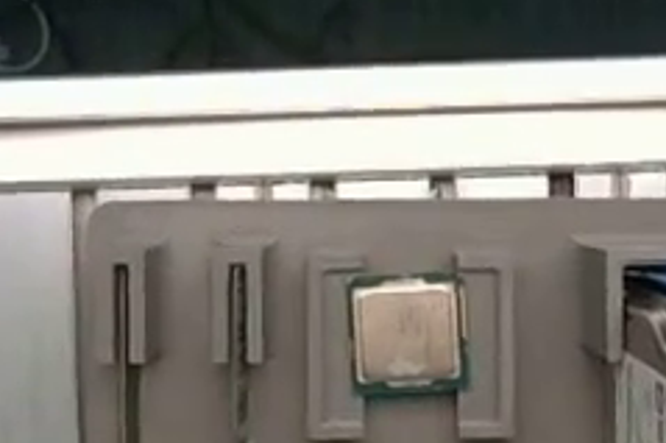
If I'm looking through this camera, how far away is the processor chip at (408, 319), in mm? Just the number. 348
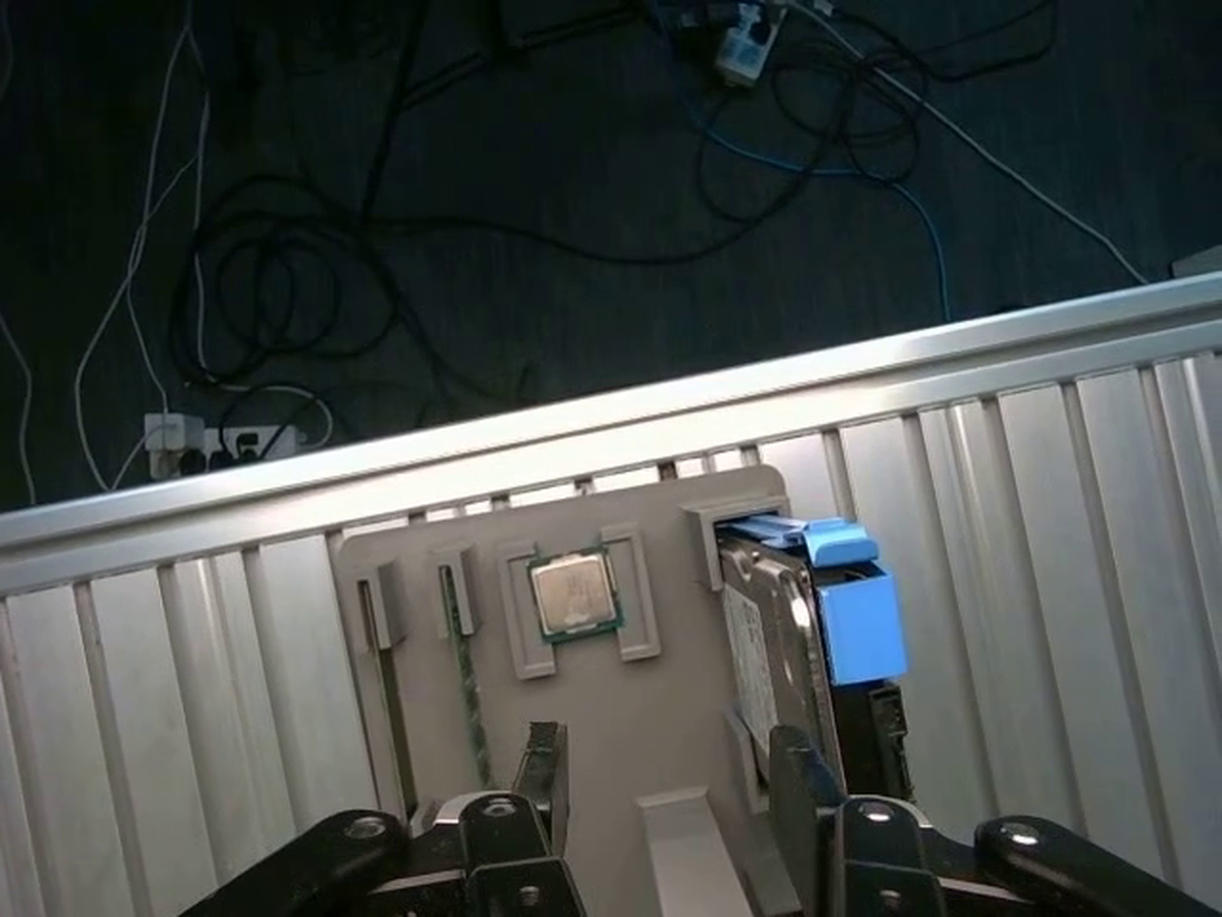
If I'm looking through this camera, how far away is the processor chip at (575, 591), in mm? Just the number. 336
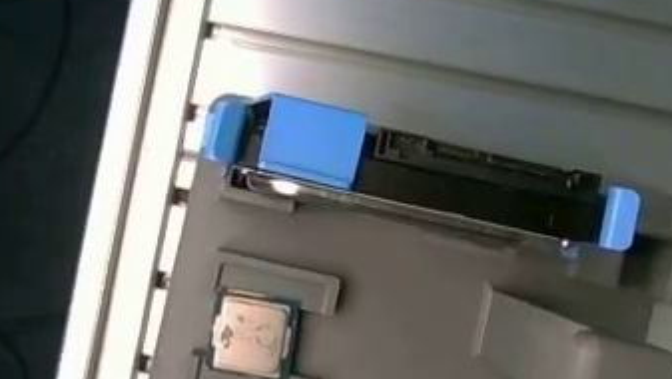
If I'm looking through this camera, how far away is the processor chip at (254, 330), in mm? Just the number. 350
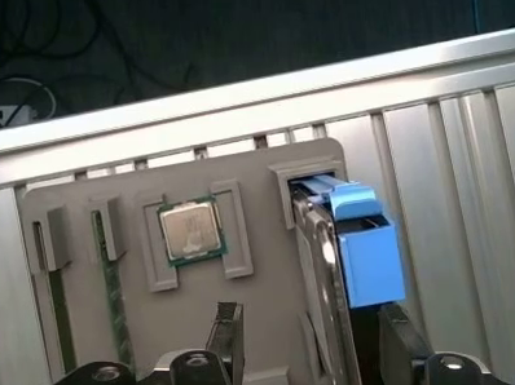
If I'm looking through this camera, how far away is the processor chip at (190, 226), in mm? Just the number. 316
